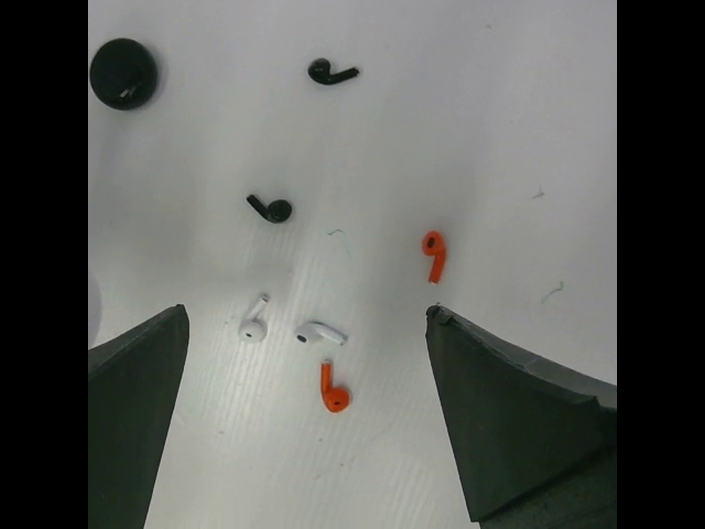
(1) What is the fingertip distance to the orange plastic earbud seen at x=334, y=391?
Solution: Around 141 millimeters to the orange plastic earbud seen at x=334, y=391.
